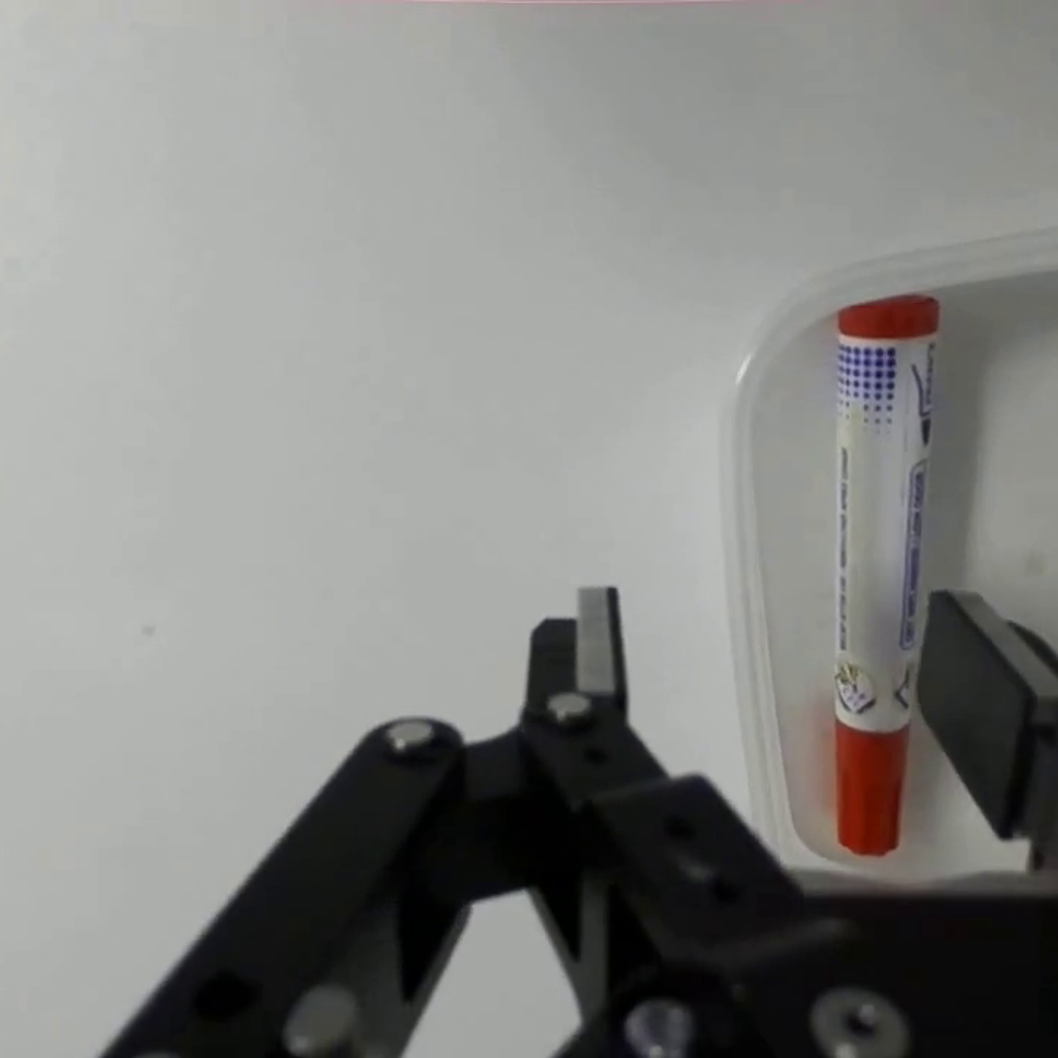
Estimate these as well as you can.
Where in the image can you see a red-and-white marker? Answer in JSON. Answer: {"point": [882, 544]}
